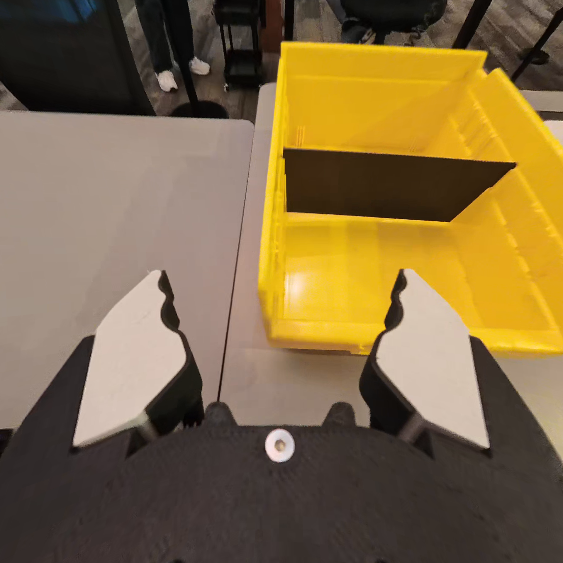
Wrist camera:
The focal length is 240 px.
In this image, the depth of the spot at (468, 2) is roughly 267.0 cm.
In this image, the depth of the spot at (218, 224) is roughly 33.7 cm.
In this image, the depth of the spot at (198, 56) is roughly 196.6 cm.
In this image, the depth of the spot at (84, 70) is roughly 56.7 cm.
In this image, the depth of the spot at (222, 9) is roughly 137.6 cm.
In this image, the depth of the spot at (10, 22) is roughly 54.0 cm.
